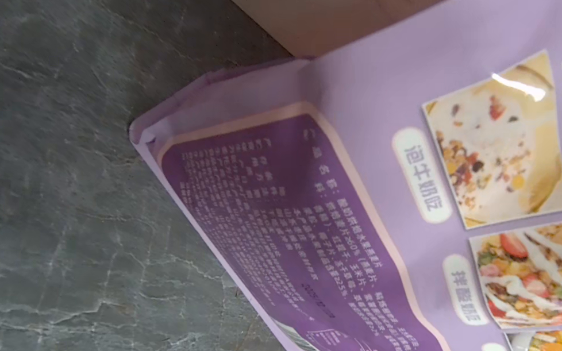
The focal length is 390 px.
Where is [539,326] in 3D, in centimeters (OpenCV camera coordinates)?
(8.1, 4.4, 10.7)

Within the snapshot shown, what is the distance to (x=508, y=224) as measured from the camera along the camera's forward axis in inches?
3.86

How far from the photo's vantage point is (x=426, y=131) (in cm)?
9.7

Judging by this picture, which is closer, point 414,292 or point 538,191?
point 538,191

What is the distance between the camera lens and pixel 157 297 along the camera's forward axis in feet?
0.65

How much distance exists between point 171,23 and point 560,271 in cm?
19.3

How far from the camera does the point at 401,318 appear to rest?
0.14 metres

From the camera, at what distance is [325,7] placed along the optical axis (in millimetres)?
199

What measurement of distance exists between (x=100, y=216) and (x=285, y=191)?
9.6 centimetres

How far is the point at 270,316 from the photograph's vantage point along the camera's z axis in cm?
20.4

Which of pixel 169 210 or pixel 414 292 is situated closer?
pixel 414 292

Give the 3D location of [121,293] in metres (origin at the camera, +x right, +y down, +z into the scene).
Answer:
(-0.072, 0.052, 0.190)

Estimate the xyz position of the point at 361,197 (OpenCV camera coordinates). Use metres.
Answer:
(0.025, 0.007, 0.116)

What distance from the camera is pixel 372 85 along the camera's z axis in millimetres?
96

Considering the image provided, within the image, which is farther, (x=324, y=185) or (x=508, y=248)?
(x=324, y=185)

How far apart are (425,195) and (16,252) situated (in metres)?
0.16

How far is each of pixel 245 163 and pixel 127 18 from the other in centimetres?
10.0

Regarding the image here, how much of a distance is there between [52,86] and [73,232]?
5.6 cm

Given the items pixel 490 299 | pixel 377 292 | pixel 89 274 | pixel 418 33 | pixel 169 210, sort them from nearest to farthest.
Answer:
pixel 418 33 < pixel 490 299 < pixel 377 292 < pixel 89 274 < pixel 169 210

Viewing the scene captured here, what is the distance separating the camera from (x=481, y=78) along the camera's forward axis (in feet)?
0.28

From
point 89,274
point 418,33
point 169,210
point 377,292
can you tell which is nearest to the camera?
point 418,33

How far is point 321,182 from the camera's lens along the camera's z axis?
12.2 cm

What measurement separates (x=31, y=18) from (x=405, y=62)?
153mm
